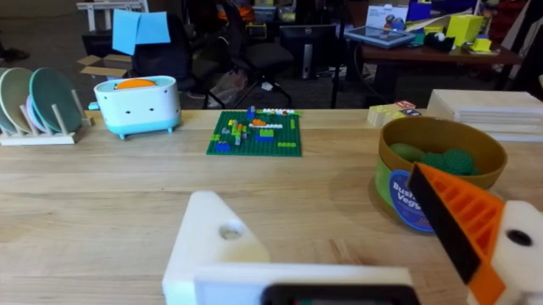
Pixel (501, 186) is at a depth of 46.0 centimeters.
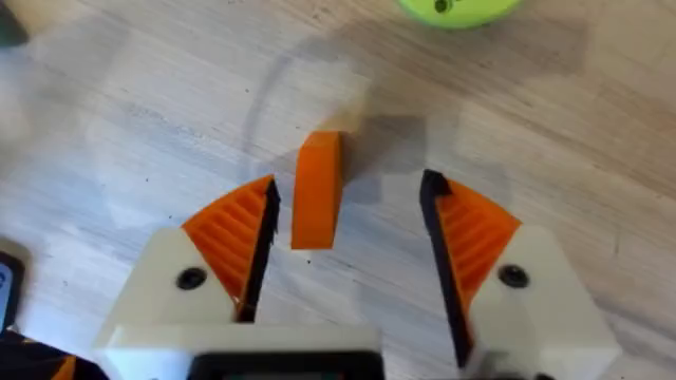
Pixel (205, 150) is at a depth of 26.2 centimeters.
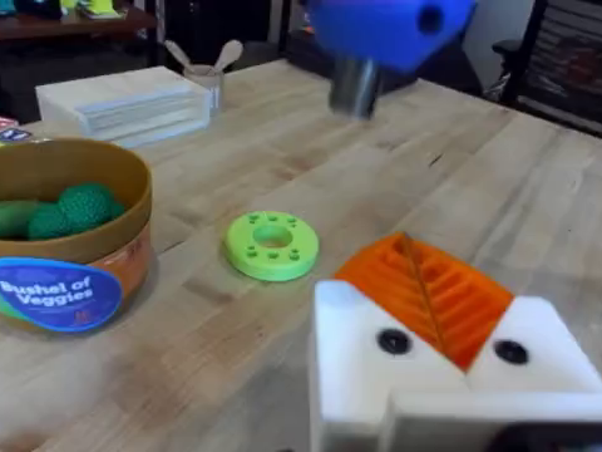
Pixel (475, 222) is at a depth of 54.7 centimeters.
